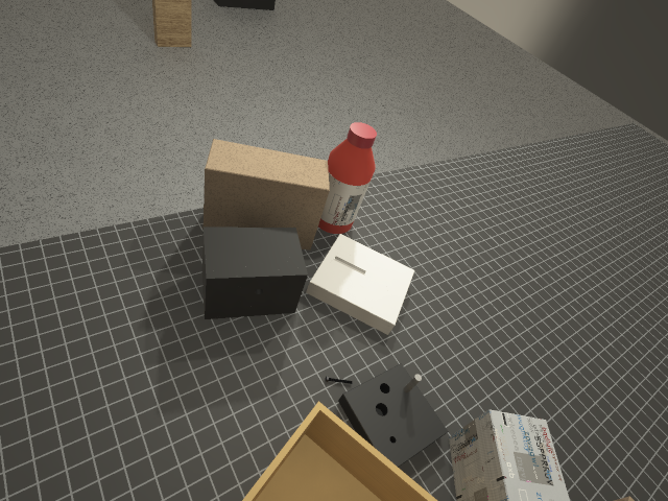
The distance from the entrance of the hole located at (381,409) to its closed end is 1.2 cm.
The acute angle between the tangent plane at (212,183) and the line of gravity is 0 deg.
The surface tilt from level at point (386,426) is 0 deg.
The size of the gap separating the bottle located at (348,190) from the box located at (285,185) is 0.4 cm.
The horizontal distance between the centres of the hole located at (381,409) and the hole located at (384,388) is 2.0 cm.
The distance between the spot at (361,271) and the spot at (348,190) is 9.4 cm.
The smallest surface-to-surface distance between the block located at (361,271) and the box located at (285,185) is 2.2 cm.
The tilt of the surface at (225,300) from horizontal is 90 deg.
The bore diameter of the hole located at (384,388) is 1.0 cm.
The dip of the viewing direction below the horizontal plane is 45 deg.
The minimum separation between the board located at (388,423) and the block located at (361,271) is 3.9 cm.
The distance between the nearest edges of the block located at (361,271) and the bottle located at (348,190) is 1.8 cm.
